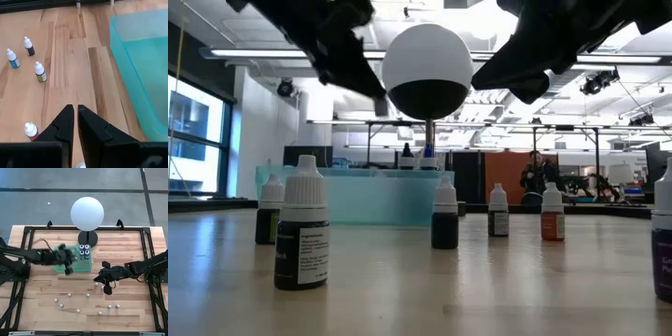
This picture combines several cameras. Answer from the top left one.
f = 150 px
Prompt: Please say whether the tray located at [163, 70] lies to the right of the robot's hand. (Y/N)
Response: Y.

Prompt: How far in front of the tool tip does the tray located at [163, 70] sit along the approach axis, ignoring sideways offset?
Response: 197 mm.

